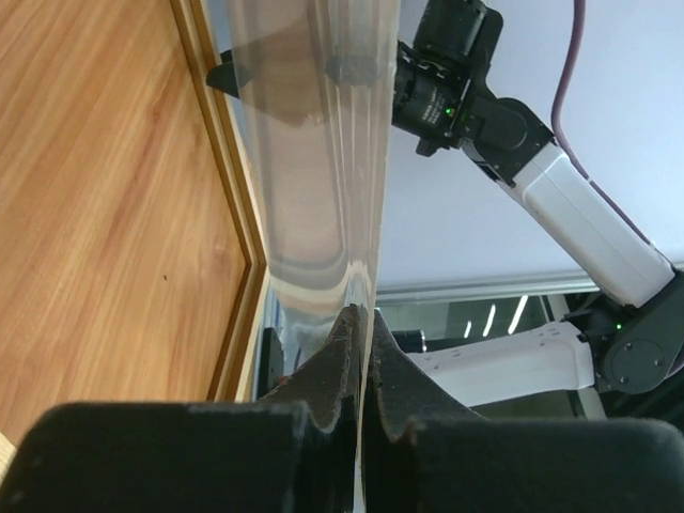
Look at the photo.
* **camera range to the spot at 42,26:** 203 mm
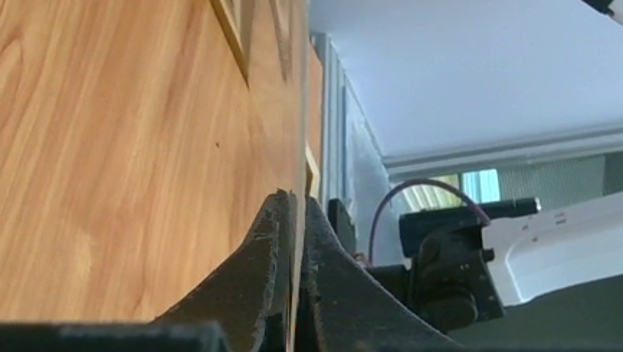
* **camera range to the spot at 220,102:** 412 mm
